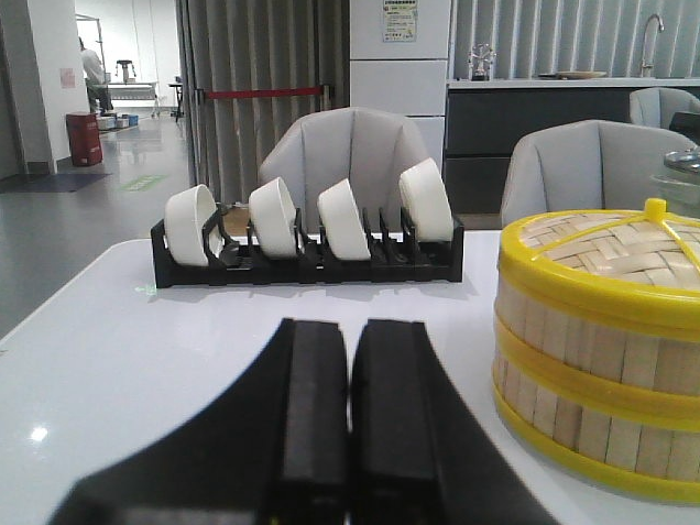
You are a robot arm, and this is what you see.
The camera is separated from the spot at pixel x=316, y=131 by 61.2 inches.
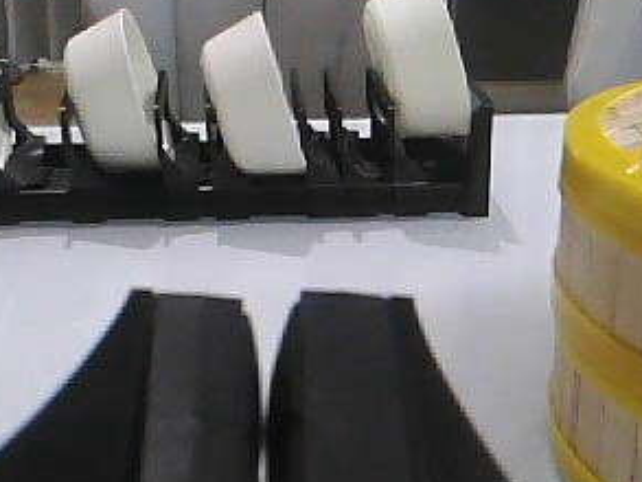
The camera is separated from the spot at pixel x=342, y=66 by 59.6 inches.
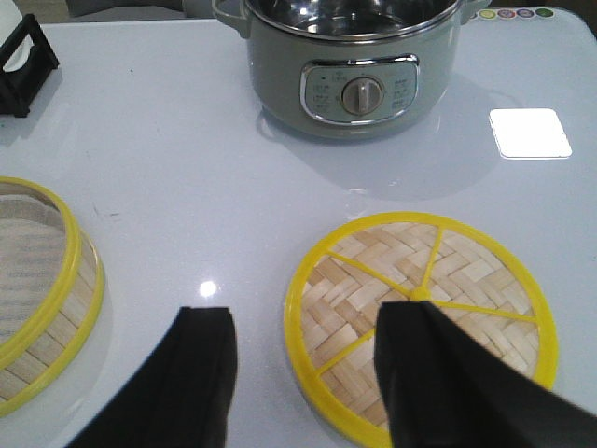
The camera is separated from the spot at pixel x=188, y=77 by 25.3 inches.
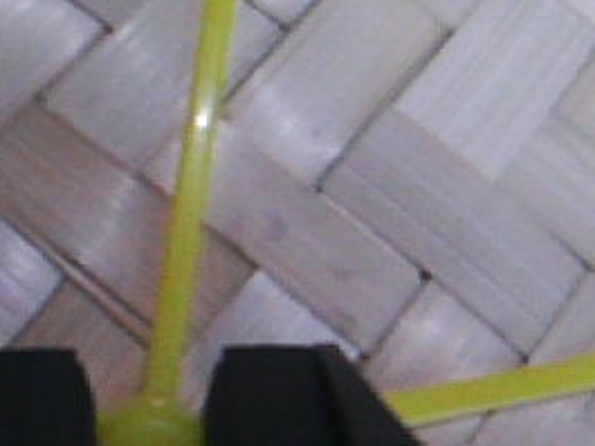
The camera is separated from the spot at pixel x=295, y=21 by 5.7 inches.
